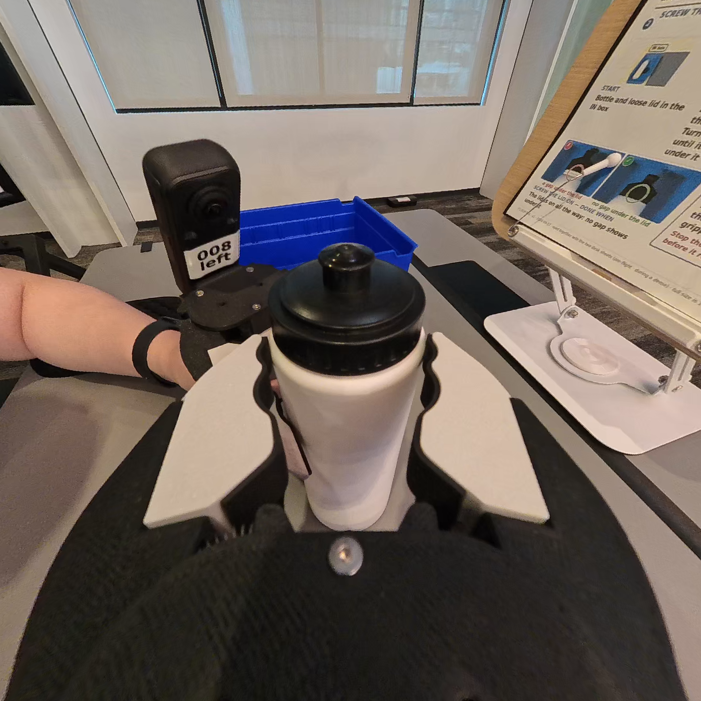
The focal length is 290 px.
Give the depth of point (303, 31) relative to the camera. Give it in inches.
81.9
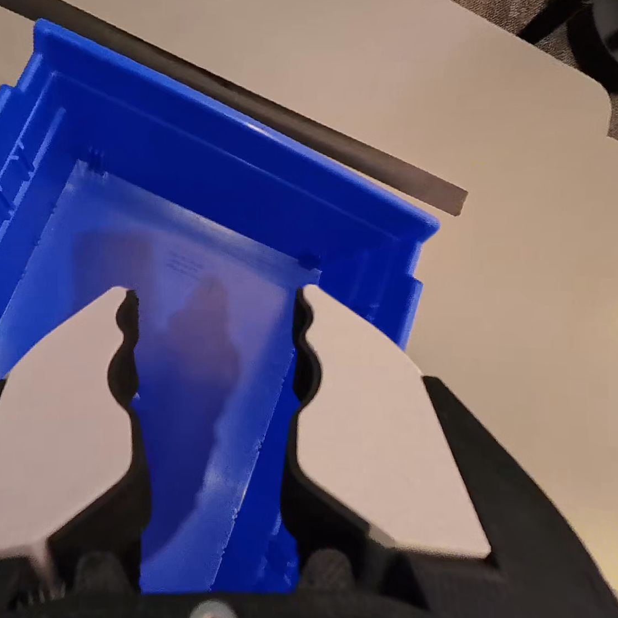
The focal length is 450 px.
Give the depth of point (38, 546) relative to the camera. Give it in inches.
2.2
